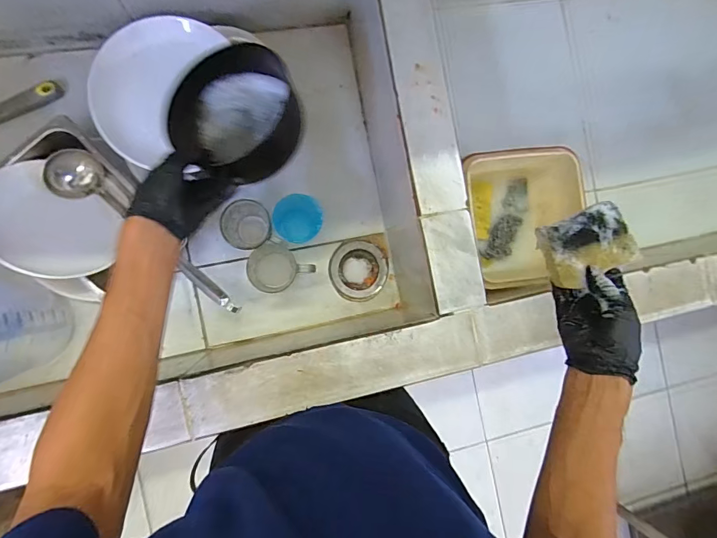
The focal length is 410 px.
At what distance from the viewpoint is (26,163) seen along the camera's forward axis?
1.997 ft

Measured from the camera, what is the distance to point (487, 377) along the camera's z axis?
164.5 centimetres

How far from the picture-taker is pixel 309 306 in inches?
29.80

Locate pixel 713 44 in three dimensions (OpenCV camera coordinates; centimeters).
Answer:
(104.4, -65.9, 119.2)

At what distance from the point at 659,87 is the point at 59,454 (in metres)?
1.700

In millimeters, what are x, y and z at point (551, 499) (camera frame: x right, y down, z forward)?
(190, 226, 398)

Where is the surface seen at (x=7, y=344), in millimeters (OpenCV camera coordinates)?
(-439, 95, 508)

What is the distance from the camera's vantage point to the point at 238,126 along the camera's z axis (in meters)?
0.552

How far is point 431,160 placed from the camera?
1.873 ft

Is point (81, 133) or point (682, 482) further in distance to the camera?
point (682, 482)

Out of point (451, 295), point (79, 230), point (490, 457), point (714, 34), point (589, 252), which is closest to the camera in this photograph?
point (589, 252)

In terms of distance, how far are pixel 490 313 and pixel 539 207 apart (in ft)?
0.898

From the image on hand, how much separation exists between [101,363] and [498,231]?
0.659 m

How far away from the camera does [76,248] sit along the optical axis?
665 millimetres

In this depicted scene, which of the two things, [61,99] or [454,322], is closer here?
[454,322]

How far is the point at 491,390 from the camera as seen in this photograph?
1630mm

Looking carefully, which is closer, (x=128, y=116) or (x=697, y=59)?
(x=128, y=116)

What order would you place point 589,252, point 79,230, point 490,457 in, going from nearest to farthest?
point 589,252 < point 79,230 < point 490,457

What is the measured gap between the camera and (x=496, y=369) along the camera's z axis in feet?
5.345

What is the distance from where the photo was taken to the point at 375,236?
787mm

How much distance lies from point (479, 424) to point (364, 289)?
1.142 meters

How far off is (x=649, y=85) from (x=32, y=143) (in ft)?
5.408

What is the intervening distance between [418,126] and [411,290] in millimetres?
301
